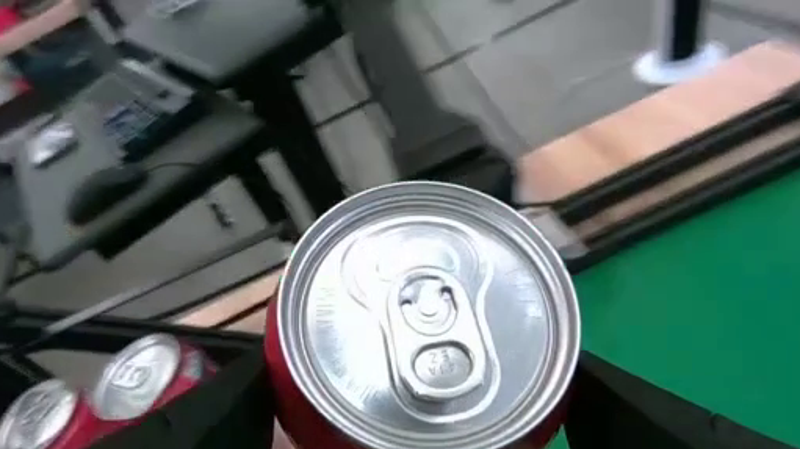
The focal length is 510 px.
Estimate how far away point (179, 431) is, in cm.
6.8
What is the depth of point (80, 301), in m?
2.151
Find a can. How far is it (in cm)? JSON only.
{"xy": [50, 427], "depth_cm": 26.8}
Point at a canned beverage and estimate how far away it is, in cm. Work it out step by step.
Location: (423, 323)
Edge pixels: (270, 309), (569, 380)
Size in pixels = √((569 − 270)² + (380 − 309)²) = 307 px
Actual size ≈ 5.3 cm
Depth = focal length × actual size / size in pixels = 510 × 5.3 / 307 = 8.8 cm
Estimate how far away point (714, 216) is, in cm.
41.7
